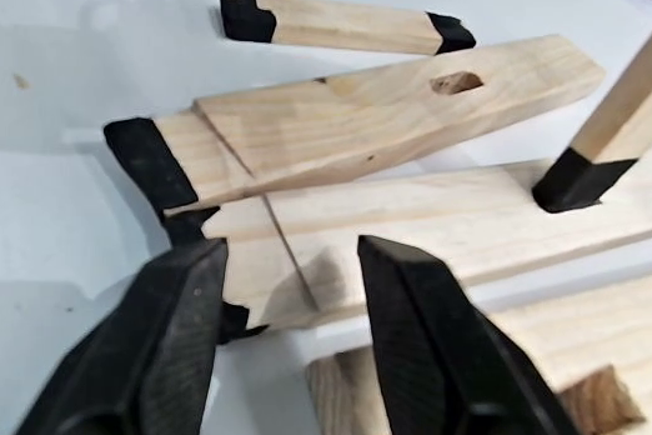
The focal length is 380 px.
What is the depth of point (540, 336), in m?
0.112
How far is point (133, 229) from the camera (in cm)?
12.7
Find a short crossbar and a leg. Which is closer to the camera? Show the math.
Short crossbar: pixel (341, 23), depth ≈ 20.8 cm
Leg: pixel (611, 123), depth ≈ 12.3 cm
Compare the depths: 12.3 < 20.8
Answer: leg
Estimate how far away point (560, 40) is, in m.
0.234
